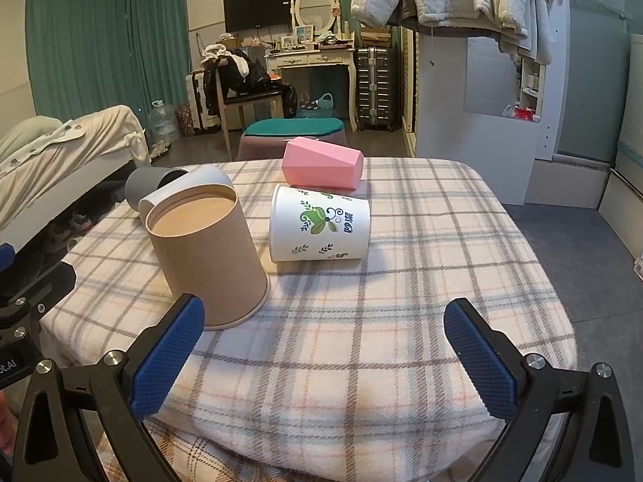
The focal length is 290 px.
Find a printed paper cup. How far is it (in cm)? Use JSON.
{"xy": [311, 224], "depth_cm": 23.0}
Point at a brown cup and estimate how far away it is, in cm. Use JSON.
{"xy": [199, 232], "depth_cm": 16.7}
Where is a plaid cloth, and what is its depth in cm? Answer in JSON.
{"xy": [344, 380], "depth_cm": 16.3}
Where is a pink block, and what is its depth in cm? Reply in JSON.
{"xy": [311, 162], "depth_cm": 36.3}
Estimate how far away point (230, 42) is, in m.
2.23
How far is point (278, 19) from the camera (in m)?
2.27
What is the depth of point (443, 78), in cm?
101.8
